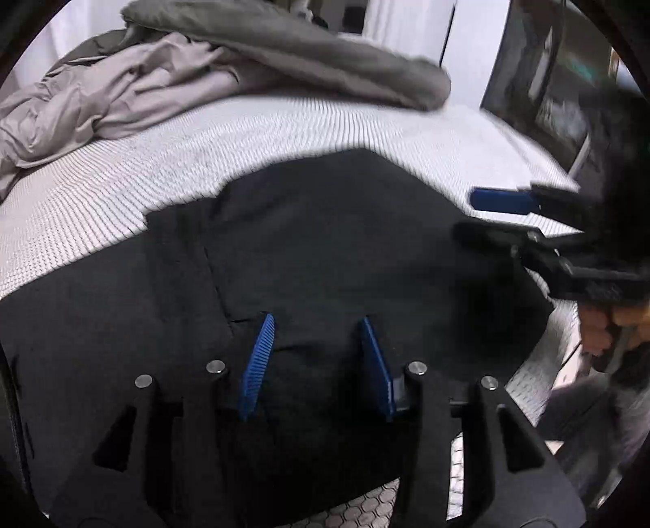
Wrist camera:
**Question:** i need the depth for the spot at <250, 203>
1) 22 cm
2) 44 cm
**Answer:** 1

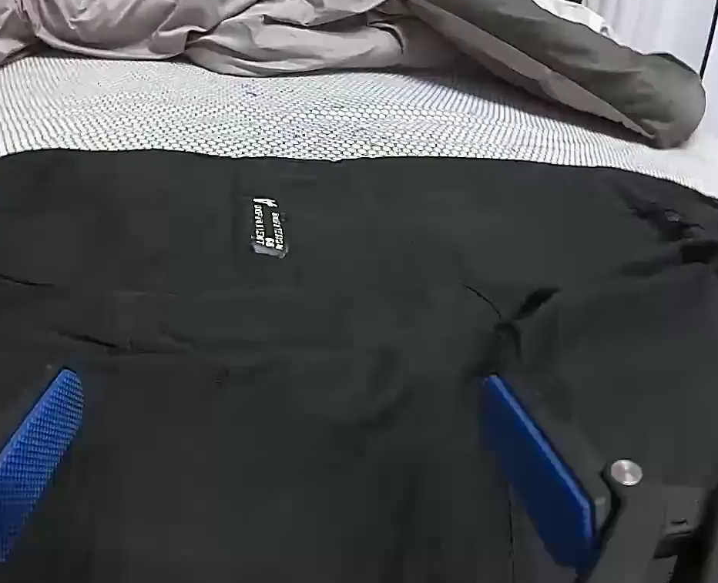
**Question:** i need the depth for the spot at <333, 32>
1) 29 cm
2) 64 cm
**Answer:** 2

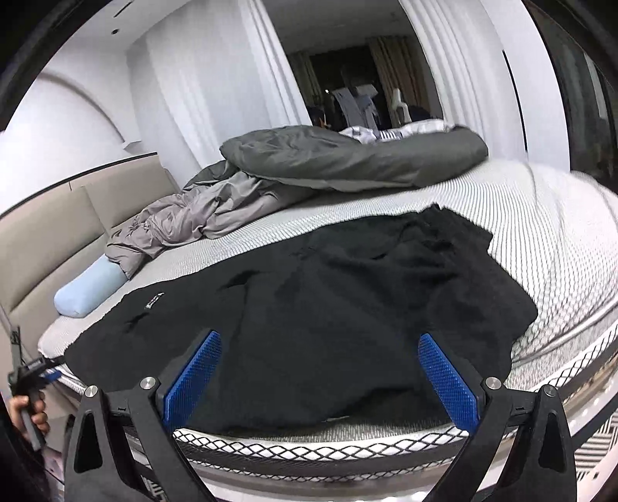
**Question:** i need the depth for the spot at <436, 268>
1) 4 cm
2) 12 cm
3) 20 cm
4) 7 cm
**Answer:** 3

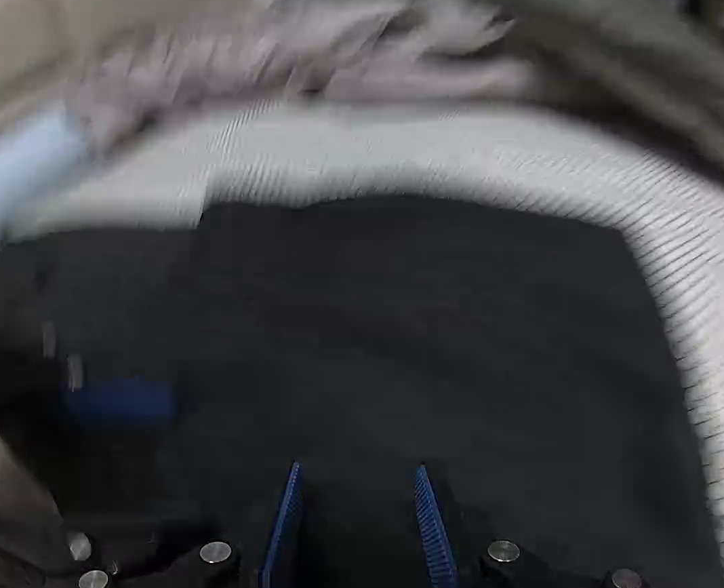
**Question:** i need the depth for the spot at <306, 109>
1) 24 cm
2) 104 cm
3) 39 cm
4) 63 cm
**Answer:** 4

